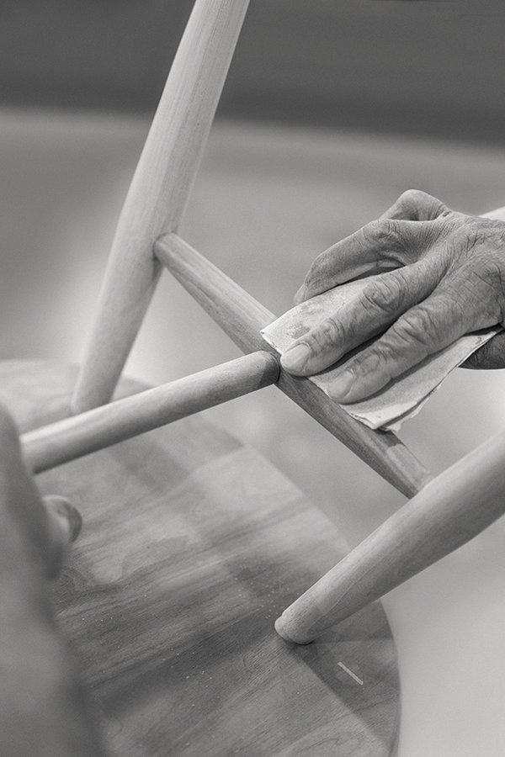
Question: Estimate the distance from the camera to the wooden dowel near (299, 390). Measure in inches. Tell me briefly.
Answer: Maybe 31.1 inches.

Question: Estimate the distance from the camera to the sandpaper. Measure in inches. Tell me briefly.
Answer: Maybe 30.0 inches.

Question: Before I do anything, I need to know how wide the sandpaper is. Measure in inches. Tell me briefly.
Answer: roughly 3.8 inches

